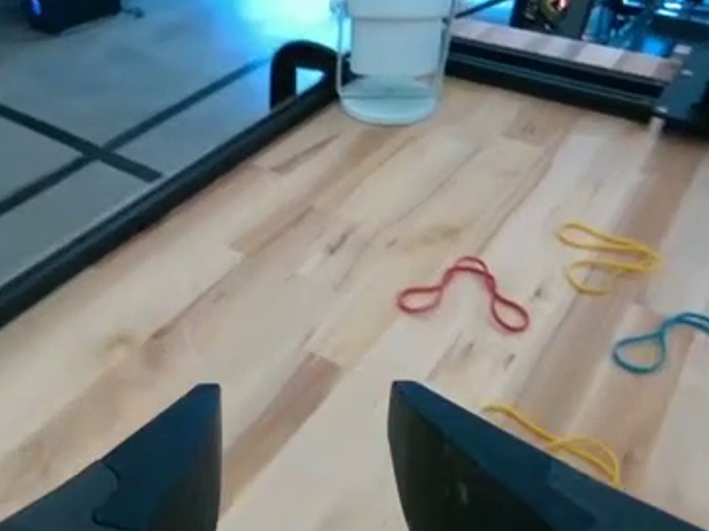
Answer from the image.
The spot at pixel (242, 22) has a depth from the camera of 130.6 inches.
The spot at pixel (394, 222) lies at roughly 22.1 inches from the camera.
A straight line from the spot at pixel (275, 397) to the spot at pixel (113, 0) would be 138.4 inches long.
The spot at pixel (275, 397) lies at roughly 15.8 inches from the camera.
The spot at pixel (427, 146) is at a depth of 26.1 inches.
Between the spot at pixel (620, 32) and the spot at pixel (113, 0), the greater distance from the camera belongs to the spot at pixel (113, 0).
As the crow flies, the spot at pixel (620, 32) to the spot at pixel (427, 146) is 94.1 inches.
